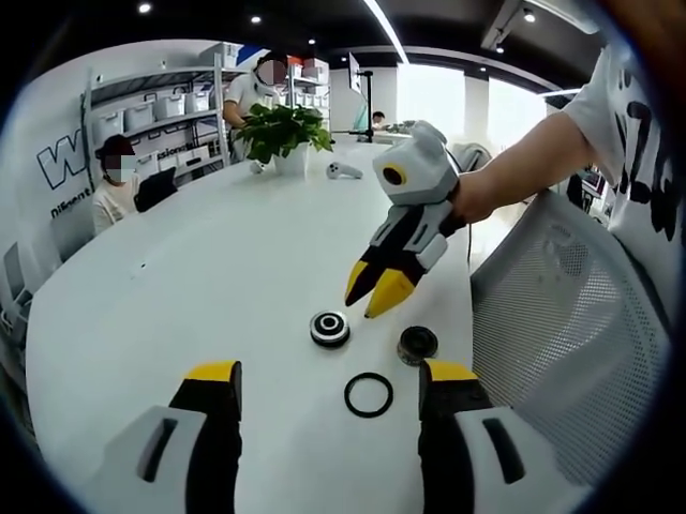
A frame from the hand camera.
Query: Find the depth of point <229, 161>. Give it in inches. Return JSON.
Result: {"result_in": 83.3}
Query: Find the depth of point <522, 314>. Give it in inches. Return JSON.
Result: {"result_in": 8.0}
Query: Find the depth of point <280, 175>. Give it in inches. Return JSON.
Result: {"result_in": 33.2}
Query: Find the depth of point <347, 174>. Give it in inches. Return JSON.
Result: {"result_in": 30.0}
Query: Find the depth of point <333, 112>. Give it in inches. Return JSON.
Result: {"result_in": 174.8}
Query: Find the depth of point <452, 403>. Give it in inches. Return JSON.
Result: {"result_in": 2.6}
